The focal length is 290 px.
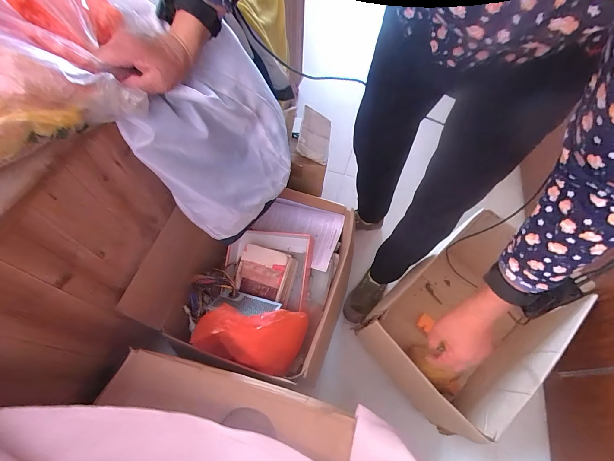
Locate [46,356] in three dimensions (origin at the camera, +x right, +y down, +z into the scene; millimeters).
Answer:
(-386, 186, 424)

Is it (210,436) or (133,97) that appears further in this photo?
(210,436)

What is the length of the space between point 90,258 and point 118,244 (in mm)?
51

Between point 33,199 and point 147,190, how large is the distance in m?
0.20

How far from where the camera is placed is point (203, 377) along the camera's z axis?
47.9 cm

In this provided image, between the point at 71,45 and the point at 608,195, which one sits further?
the point at 71,45

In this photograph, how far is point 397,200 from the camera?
108.2 centimetres

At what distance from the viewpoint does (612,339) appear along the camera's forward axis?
0.70 m

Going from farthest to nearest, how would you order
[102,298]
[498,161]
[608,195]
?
[498,161], [102,298], [608,195]

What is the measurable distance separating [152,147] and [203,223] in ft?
0.57

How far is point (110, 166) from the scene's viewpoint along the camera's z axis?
434 millimetres

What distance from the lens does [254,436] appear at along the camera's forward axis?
0.44m

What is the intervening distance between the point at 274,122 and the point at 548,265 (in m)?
0.48

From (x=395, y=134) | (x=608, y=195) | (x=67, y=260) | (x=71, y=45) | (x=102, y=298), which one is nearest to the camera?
(x=608, y=195)

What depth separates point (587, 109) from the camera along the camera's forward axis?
23.8cm

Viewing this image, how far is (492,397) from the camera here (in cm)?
68.6

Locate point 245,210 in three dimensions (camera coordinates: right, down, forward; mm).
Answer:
(-118, -39, 559)

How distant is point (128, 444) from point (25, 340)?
0.20m

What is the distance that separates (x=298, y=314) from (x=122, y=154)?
0.46m

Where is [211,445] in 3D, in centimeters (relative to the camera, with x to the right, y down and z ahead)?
(-14.1, 31.7, 42.2)

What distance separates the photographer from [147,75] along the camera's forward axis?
14.84 inches

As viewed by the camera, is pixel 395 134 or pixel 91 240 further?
pixel 395 134

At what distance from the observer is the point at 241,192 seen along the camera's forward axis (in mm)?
559
